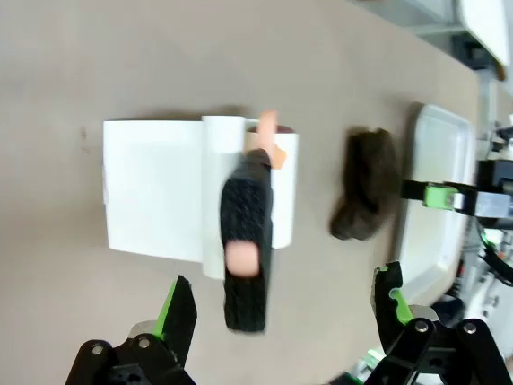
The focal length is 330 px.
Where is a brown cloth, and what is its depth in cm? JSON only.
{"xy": [371, 179], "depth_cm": 38.3}
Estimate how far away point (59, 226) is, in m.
0.220
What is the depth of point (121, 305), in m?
0.258
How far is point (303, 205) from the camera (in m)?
0.371
